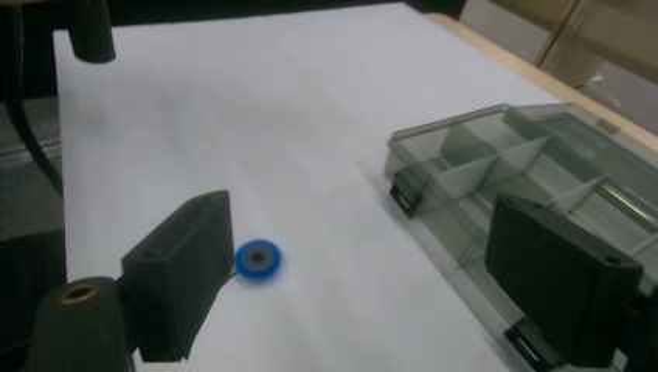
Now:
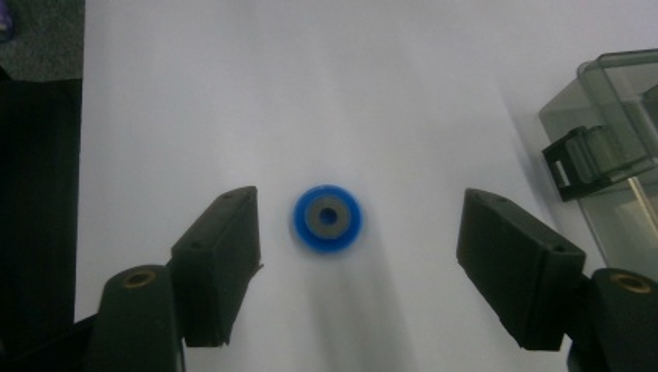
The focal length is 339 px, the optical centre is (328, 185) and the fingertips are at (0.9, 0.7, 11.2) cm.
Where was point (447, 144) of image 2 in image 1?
[331, 201]
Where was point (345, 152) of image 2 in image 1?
[263, 218]
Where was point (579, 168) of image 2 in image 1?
[406, 193]
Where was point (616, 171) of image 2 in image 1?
[421, 188]
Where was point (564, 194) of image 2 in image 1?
[408, 214]
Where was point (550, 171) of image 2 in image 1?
[396, 203]
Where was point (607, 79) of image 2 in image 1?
[402, 146]
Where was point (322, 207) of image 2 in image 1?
[253, 252]
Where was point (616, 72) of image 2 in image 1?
[405, 141]
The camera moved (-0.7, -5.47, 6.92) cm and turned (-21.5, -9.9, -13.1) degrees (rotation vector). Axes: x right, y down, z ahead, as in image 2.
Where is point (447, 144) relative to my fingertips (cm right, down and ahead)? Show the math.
In image 1: (331, 201)
Lens distortion: small
Without the rotation = (331, 201) rotated by (21.5, 9.9, 13.1) degrees = (404, 77)
Shift in y = 77 - 144 = -67 px
Pixels from centre = 77 - 185 = -108 px
Depth = (focal length * move down - pixels from centre * move ahead) / shift = (339 * (-5.47) - (-108) * 6.92) / (-67) = (-1854.33 - (-747.36)) / (-67) = -1106.97 / (-67) = 16.5 cm
Right of the camera = (x - centre x) * depth / focal length = (447 - 328) * 16.5 / 339 = 5.8 cm
Down from the camera = (y - centre y) * depth / focal length = (144 - 185) * 16.5 / 339 = -2.0 cm
Offset = (right, down, depth) - fingertips = (5.8, -2.0, 16.5) - (0.9, 0.7, 11.2) = (4.9, -2.7, 5.3) cm
Is that point where the fingertips would close? no
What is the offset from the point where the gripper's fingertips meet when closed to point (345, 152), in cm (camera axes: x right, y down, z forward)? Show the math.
In image 1: (263, 218)
Lens distortion: small
Without the rotation = (263, 218) rotated by (21.5, 9.9, 13.1) degrees = (330, 80)
Shift in y = 80 - 152 = -72 px
Pixels from centre = 80 - 185 = -105 px
Depth = (focal length * move down - pixels from centre * move ahead) / shift = (339 * (-5.47) - (-105) * 6.92) / (-72) = (-1854.33 - (-726.6)) / (-72) = -1127.73 / (-72) = 15.7 cm
Right of the camera = (x - centre x) * depth / focal length = (345 - 328) * 15.7 / 339 = 0.8 cm
Down from the camera = (y - centre y) * depth / focal length = (152 - 185) * 15.7 / 339 = -1.5 cm
Offset = (right, down, depth) - fingertips = (0.8, -1.5, 15.7) - (0.9, 0.7, 11.2) = (-0.1, -2.2, 4.5) cm
Is that point where the fingertips would close? no
